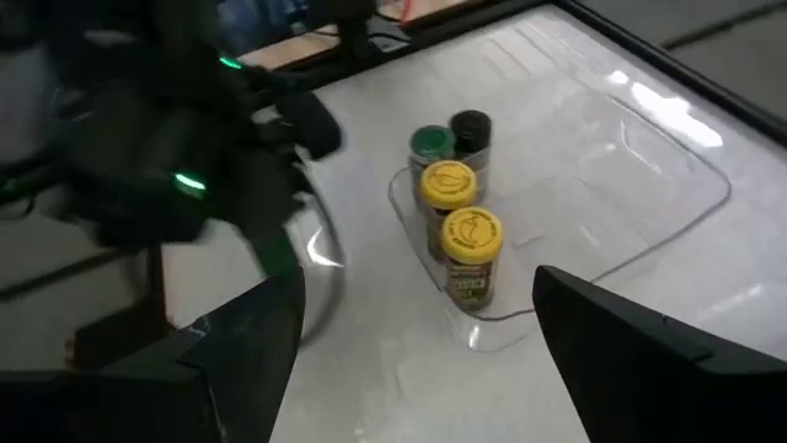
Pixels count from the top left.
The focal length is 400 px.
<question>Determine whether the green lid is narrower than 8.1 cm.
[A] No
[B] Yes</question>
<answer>[B]</answer>
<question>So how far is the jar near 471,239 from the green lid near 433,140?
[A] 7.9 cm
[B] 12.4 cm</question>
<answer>[B]</answer>
